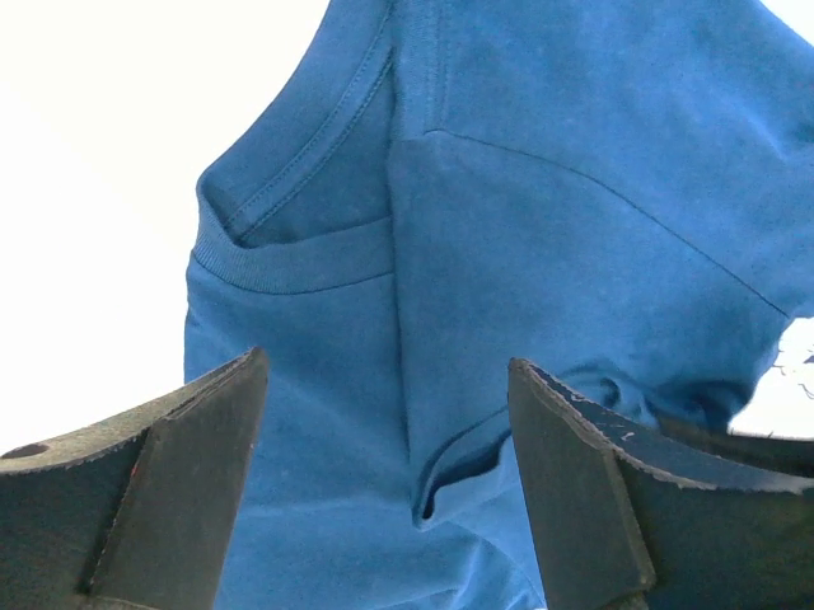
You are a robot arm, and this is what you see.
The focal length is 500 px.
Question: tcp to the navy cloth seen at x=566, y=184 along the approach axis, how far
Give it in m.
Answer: Estimated 0.08 m.

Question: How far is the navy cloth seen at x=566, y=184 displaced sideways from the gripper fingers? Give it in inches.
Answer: Looks like 3 in to the right.

